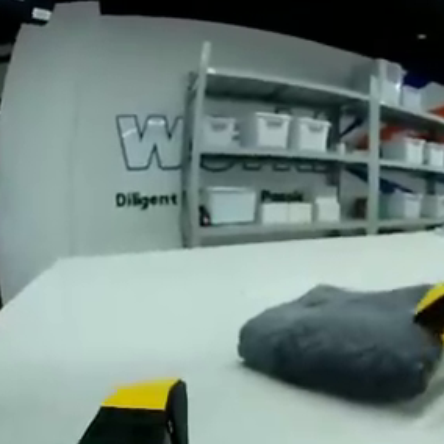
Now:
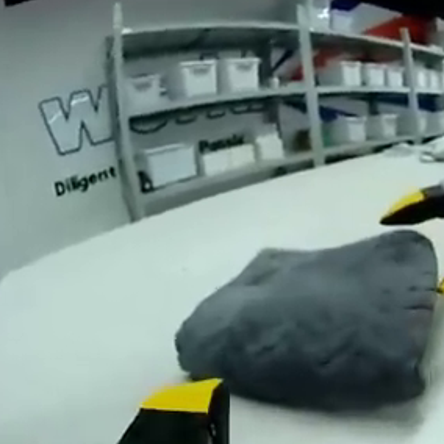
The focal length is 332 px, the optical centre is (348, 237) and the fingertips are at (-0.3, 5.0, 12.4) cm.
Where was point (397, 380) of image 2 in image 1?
[409, 377]
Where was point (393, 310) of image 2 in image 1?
[413, 332]
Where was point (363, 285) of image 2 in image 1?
[393, 316]
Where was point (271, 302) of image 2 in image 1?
[323, 317]
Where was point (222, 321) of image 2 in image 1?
[282, 324]
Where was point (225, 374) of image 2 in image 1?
[279, 361]
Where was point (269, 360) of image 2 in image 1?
[317, 351]
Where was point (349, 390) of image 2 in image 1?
[371, 380]
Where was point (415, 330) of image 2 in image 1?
[426, 347]
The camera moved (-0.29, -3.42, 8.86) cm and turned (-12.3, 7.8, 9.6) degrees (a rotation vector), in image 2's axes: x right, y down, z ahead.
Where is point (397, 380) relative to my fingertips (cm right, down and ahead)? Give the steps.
In image 1: (409, 377)
Lens distortion: noticeable, but triangulation still works here
Corrected for the turn = (409, 377) rotated by (12.3, -7.8, -9.6) degrees = (376, 290)
Shift in y = 290 - 380 = -90 px
Pixels from centre = 290 - 237 = 53 px
Depth = (focal length * move down - pixels from centre * move ahead) / shift = (332 * (-3.42) - 53 * 8.86) / (-90) = (-1135.44 - 469.58) / (-90) = -1605.02 / (-90) = 17.8 cm
Right of the camera ~ 2.9 cm
Down from the camera ~ 8.3 cm
From the fingertips = (right, down, depth) - fingertips = (2.9, 8.3, 17.8) - (-0.3, 5.0, 12.4) = (3.2, 3.3, 5.4) cm
Between the fingers? no
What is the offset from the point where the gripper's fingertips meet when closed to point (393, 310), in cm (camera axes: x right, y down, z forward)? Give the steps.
In image 1: (413, 332)
Lens distortion: small
Corrected for the turn = (413, 332) rotated by (12.3, -7.8, -9.6) degrees = (374, 250)
Shift in y = 250 - 310 = -60 px
Pixels from centre = 250 - 237 = 13 px
Depth = (focal length * move down - pixels from centre * move ahead) / shift = (332 * (-3.42) - 13 * 8.86) / (-60) = (-1135.44 - 115.18) / (-60) = -1250.62 / (-60) = 20.8 cm
Right of the camera = (x - centre x) * depth / focal length = (393 - 348) * 20.8 / 332 = 2.8 cm
Down from the camera = (y - centre y) * depth / focal length = (310 - 237) * 20.8 / 332 = 4.6 cm
From the fingertips = (right, down, depth) - fingertips = (2.8, 4.6, 20.8) - (-0.3, 5.0, 12.4) = (3.1, -0.4, 8.4) cm
Between the fingers? no
